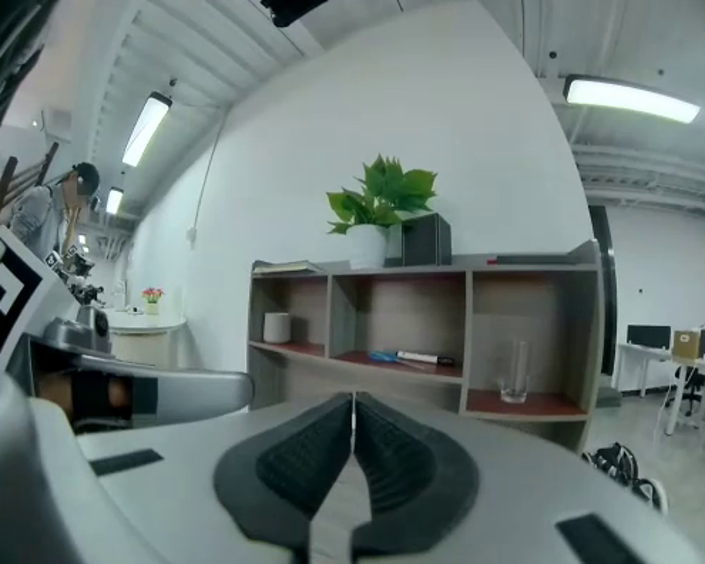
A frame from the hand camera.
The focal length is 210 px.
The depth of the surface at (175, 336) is 130.5 centimetres.
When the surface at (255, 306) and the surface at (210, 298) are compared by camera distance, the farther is the surface at (210, 298).
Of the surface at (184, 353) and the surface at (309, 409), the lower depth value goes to the surface at (309, 409).
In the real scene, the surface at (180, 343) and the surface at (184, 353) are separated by 10.4 centimetres, point to point.
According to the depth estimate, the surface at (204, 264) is 114.3 centimetres from the camera.
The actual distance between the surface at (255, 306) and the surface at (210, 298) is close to 62.5 centimetres.
